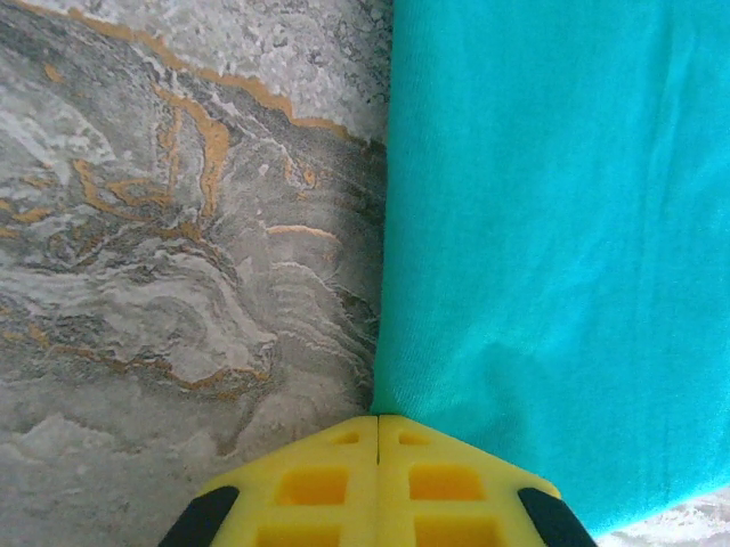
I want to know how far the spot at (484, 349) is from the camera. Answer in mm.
103 mm from the camera.
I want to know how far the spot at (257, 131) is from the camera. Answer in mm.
83 mm from the camera.
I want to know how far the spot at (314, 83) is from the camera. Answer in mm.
87 mm from the camera.
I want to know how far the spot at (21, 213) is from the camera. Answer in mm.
67 mm from the camera.
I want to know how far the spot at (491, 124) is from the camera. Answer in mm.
102 mm from the camera.
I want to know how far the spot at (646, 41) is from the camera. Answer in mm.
122 mm from the camera.
